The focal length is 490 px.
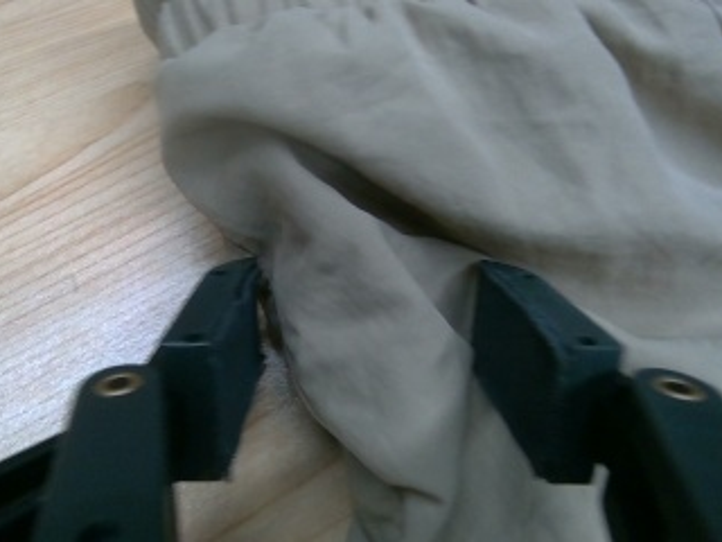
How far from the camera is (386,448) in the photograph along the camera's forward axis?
84mm

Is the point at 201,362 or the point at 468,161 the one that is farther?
the point at 468,161

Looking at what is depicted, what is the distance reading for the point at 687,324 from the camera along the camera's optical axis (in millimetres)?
110

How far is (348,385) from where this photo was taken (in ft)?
0.284

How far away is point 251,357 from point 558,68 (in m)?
0.086

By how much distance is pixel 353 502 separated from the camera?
0.297 feet

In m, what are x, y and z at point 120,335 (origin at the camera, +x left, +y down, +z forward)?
(0.054, 0.014, 0.105)

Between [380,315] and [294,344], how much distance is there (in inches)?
0.65

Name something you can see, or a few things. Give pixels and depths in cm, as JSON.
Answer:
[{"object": "trousers", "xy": [520, 145], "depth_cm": 10.2}]

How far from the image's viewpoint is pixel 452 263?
101 millimetres

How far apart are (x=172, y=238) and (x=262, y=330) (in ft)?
0.130

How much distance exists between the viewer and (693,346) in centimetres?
10.8

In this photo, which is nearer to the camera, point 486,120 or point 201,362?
point 201,362

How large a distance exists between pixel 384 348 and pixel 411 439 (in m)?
0.016

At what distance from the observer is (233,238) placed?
9.9 centimetres

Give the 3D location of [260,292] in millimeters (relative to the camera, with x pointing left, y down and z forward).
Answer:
(20, 4, 94)

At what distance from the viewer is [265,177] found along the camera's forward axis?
0.296 feet
